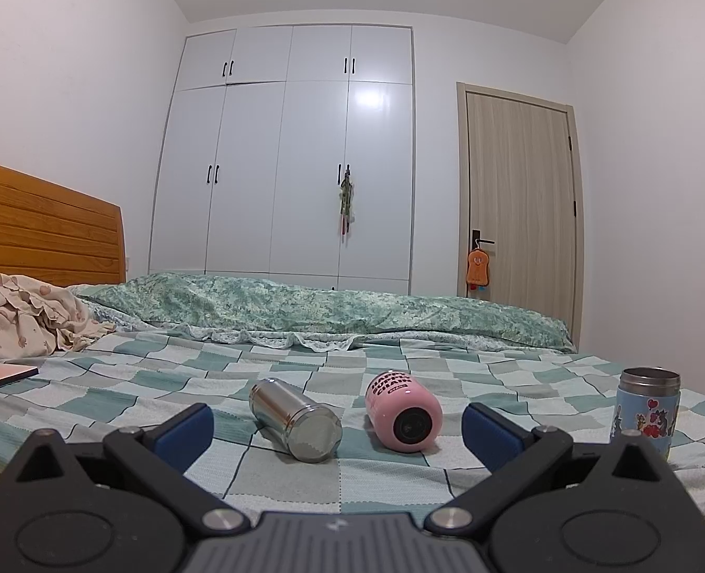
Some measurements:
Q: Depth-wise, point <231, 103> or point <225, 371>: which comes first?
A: point <225, 371>
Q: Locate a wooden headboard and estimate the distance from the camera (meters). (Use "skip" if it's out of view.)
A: <16, 238>, 1.136 metres
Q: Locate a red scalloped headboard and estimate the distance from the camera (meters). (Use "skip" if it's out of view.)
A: skip
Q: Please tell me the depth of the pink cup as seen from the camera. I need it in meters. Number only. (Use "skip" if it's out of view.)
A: 0.429
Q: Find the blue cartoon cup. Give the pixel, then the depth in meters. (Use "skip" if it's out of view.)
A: <646, 410>, 0.313 metres
